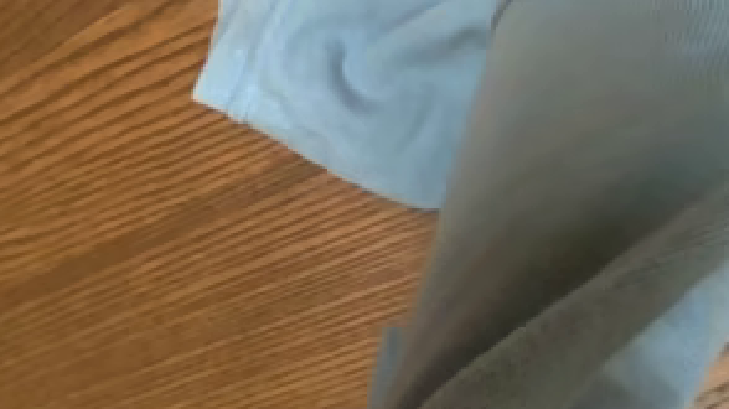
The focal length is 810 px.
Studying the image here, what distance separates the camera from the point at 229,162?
0.288 m

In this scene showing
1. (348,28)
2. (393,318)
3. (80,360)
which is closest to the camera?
(348,28)

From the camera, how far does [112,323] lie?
0.312 m

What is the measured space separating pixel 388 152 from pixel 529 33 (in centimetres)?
5.9

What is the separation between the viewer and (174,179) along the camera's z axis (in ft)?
0.966

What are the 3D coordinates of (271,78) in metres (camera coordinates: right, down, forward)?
(-0.031, -0.042, 0.269)

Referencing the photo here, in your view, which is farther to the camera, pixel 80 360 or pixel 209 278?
pixel 80 360

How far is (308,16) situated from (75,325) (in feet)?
0.505

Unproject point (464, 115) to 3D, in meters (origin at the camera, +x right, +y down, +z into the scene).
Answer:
(0.032, -0.029, 0.260)

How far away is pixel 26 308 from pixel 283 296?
0.110m

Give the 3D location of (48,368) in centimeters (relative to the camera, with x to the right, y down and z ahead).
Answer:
(-12.7, 6.6, 32.3)

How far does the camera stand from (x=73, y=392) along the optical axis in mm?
322

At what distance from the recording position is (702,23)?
237 millimetres

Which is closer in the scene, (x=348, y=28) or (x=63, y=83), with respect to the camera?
(x=348, y=28)

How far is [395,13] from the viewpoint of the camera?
259 mm

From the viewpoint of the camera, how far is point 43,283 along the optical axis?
31.7 cm

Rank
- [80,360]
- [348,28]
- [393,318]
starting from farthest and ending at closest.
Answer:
[80,360] > [393,318] > [348,28]

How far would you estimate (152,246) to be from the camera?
0.990ft

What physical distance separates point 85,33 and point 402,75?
4.71 inches

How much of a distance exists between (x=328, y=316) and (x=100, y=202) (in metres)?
0.097

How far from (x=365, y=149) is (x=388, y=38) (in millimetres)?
37

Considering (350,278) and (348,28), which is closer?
(348,28)

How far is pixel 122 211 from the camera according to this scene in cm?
30.2
